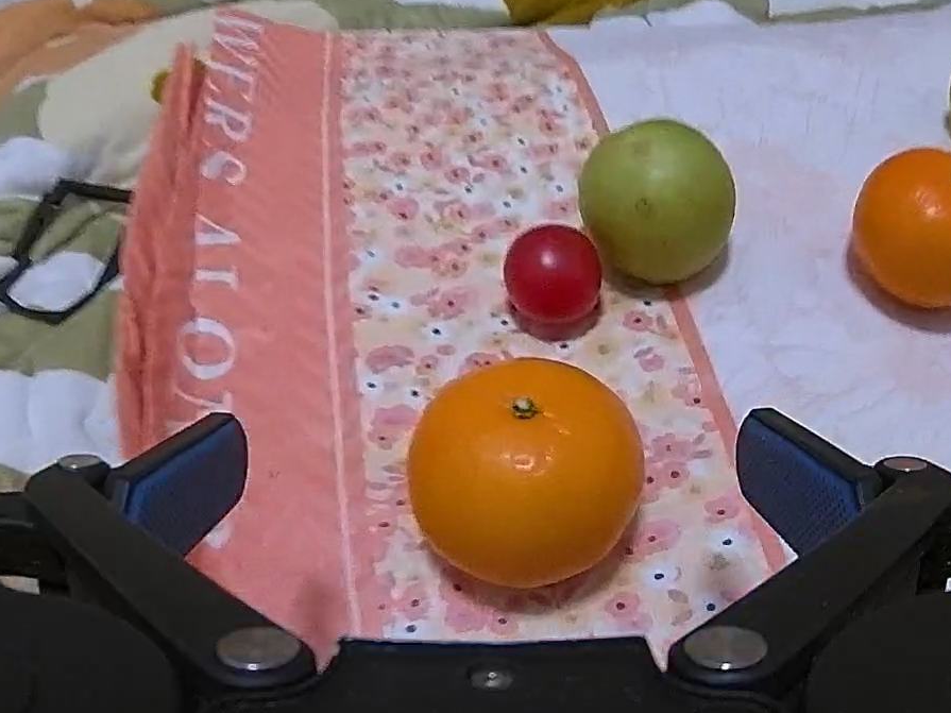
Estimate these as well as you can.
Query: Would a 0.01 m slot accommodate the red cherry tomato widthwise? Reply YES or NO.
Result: NO
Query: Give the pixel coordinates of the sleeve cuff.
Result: The camera can't see the sleeve cuff from here.
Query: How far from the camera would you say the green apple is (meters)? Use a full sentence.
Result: The green apple is at a depth of 0.243 m.
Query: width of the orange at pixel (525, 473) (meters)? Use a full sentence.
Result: To grasp the orange at pixel (525, 473), the gripper must open about 0.058 m.
